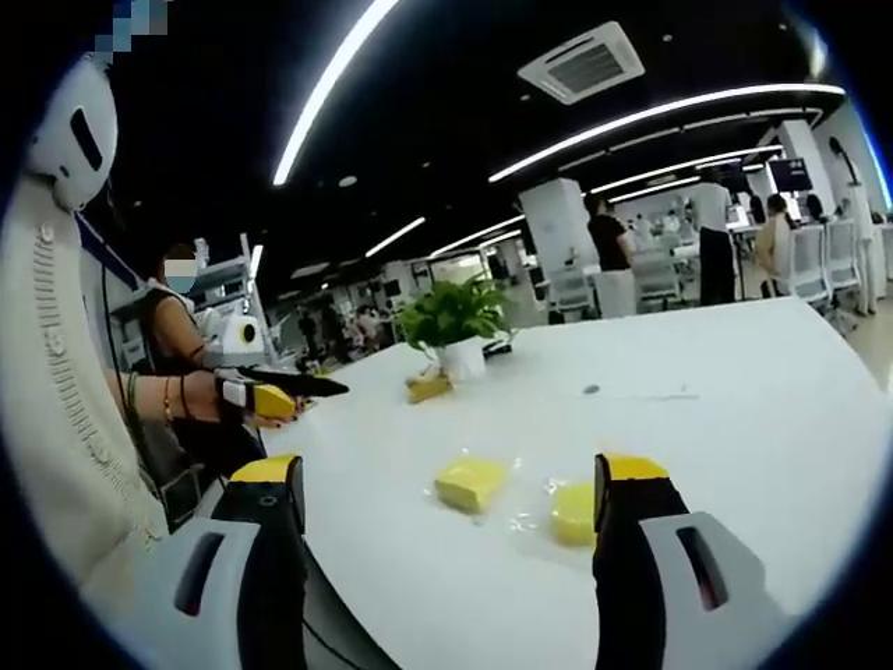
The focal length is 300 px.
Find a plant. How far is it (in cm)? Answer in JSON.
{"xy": [454, 313], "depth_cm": 87.7}
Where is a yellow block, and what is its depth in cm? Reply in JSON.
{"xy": [466, 485], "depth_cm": 36.7}
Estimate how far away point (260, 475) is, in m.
0.080
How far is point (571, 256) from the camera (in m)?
4.885
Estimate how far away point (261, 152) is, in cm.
198.7
